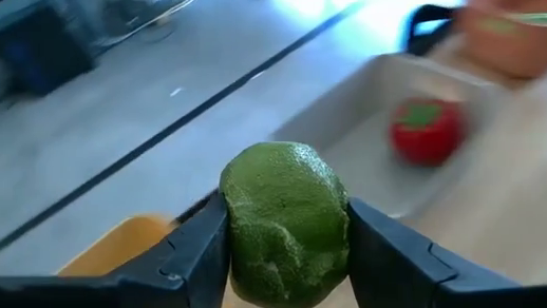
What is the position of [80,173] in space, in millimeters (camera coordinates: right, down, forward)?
(-847, 86, 1451)

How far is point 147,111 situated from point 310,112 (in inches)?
56.78

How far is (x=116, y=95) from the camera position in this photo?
1.772 metres

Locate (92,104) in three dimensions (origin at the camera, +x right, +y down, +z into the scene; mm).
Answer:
(-957, -260, 1751)

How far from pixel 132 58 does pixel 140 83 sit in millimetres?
273

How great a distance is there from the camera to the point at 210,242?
7.5 centimetres

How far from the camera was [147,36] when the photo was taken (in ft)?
6.724

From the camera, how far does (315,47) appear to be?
1.750 meters

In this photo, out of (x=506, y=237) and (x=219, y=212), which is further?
(x=506, y=237)

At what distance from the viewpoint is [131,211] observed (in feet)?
4.177

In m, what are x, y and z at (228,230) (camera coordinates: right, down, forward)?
(-0.013, 0.021, 0.094)

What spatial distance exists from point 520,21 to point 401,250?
0.450 meters

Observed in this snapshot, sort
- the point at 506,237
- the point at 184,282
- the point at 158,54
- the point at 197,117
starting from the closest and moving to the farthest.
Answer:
the point at 184,282 < the point at 506,237 < the point at 197,117 < the point at 158,54

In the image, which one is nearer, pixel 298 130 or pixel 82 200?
pixel 298 130

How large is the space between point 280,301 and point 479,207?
0.322 metres

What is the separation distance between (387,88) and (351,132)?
68 millimetres

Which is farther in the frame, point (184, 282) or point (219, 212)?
point (219, 212)

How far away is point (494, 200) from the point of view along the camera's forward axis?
0.344 meters

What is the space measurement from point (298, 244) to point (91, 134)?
1768 mm

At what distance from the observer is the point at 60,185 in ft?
4.677

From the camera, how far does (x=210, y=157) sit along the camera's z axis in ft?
4.519

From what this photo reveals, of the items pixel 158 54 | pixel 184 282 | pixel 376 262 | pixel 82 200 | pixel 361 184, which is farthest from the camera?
pixel 158 54

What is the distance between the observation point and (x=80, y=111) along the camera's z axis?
173.5 centimetres
